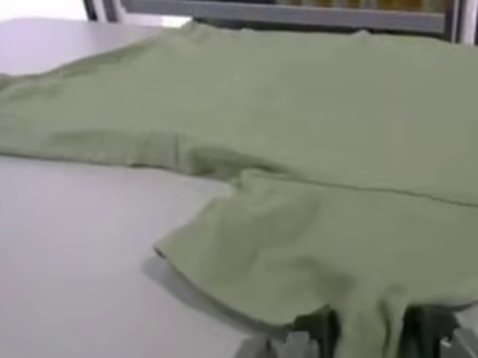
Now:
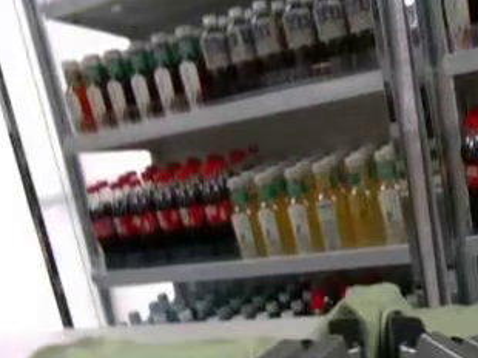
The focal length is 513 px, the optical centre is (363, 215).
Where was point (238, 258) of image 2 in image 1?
[271, 2]
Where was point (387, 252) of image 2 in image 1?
[421, 18]
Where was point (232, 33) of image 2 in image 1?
out of view
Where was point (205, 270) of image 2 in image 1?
[237, 10]
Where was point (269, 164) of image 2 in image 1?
out of view
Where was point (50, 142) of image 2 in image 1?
out of view
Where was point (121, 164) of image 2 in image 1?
out of view
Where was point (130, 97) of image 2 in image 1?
out of view
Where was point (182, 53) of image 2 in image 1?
out of view
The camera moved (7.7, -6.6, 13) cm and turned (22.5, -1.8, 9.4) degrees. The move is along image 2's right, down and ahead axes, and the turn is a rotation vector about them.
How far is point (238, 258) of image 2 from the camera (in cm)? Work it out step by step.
In image 1: (271, 2)
Lens distortion: small
With the camera's turn undone = (271, 2) rotated by (-22.5, 1.8, -9.4) degrees = (279, 229)
Parallax in x = 279 - 238 = 41 px
Pixels from centre = 279 - 363 = -84 px
Depth = (focal length · move right - pixels from centre · move ahead) / parallax = (513 · 7.7 - (-84) · 13) / 41 = (3950.1 - (-1092)) / 41 = 5042.1 / 41 = 123.0 cm
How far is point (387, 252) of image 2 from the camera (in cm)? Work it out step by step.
In image 1: (421, 18)
Lens distortion: small
With the camera's turn undone = (421, 18) rotated by (-22.5, 1.8, -9.4) degrees = (418, 220)
Parallax in y = 220 - 252 = -32 px
Pixels from centre = 220 - 215 = 5 px
Depth = (focal length · move down - pixels from centre · move ahead) / parallax = (513 · (-6.6) - 5 · 13) / (-32) = (-3385.8 - 65) / (-32) = -3450.8 / (-32) = 107.8 cm
